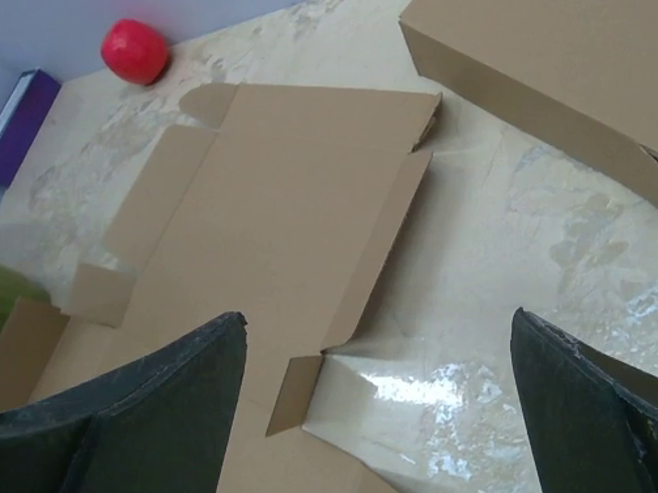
the cardboard at 633,51 lateral offset from jaws = Right: 156 mm.
end effector tip to the box at 267,215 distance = 365 mm.
the cardboard at 633,51 camera range = 313 mm.
